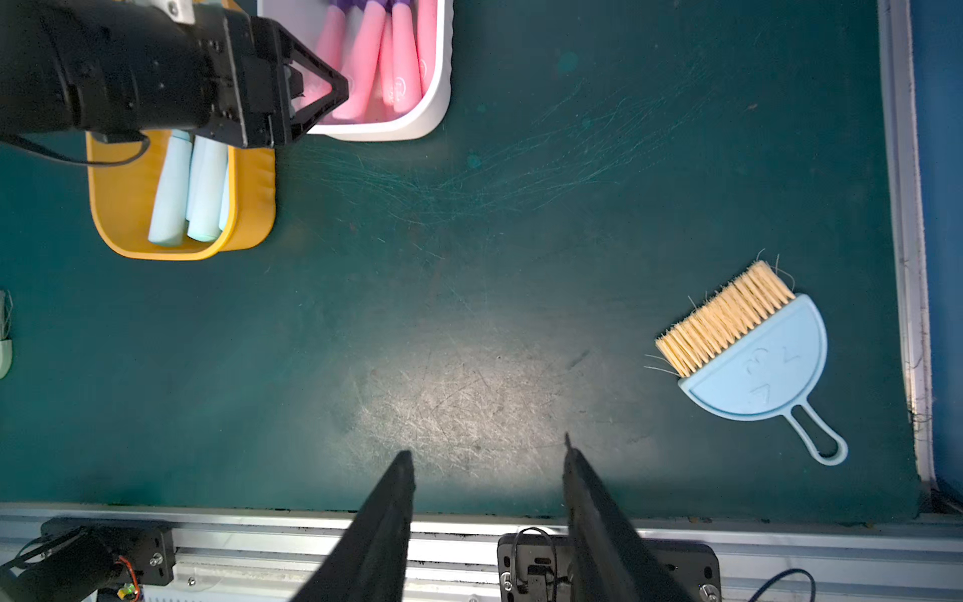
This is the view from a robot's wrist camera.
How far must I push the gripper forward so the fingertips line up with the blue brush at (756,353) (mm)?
It's 172 mm.
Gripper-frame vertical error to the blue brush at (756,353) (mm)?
The gripper should go 90 mm down.
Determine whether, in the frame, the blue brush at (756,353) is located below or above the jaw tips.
The blue brush at (756,353) appears above the jaw tips in the frame.
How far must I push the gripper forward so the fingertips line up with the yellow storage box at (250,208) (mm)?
It's 252 mm.
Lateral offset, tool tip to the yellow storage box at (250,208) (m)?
It's 0.222 m to the left.
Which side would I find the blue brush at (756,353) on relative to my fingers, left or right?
The answer is right.
